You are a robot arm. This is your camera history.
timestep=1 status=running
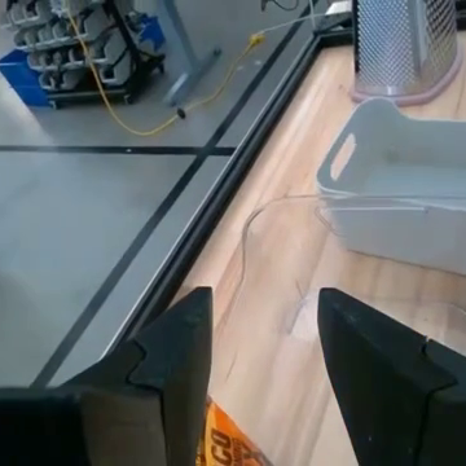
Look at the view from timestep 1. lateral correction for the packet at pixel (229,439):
left
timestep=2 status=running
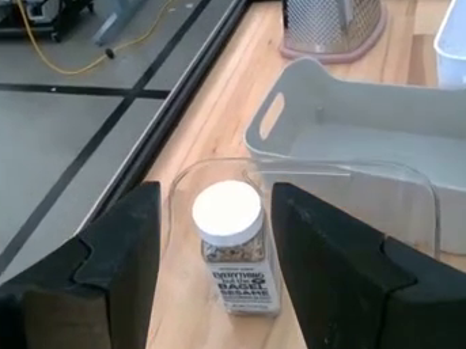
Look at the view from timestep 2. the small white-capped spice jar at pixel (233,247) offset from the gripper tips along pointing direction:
144 mm
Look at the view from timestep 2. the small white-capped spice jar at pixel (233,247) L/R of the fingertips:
right
